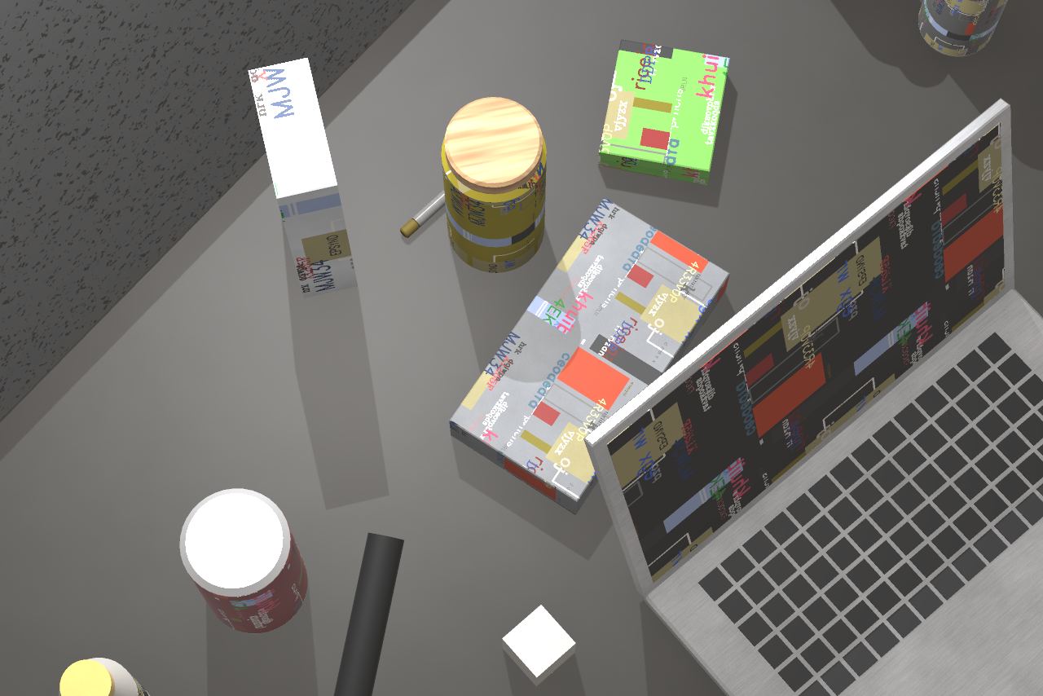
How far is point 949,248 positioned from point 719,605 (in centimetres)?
26.8

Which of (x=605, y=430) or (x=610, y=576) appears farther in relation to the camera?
(x=610, y=576)

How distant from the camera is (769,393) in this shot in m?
1.364

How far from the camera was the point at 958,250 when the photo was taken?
1.409 meters

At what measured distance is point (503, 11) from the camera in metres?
1.575

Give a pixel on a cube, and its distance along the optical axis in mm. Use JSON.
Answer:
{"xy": [539, 645], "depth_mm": 1402}

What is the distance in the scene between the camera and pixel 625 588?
144.6 cm

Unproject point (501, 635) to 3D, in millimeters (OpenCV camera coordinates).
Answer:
(-13, 184, 1437)

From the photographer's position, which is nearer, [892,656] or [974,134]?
[974,134]

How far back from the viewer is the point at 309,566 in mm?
1451

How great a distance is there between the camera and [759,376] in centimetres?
134.2

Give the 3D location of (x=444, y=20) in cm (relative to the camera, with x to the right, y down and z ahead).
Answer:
(-5.4, -23.0, 157.3)

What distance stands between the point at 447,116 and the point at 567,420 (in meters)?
0.246

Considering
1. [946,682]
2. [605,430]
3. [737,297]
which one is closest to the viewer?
[605,430]

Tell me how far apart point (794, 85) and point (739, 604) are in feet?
1.222

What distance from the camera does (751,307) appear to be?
1293 mm

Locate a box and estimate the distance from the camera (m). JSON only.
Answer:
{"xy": [587, 350], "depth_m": 1.458}

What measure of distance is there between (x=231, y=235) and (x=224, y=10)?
0.491 meters

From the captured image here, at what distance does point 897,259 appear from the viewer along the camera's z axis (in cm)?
136.2
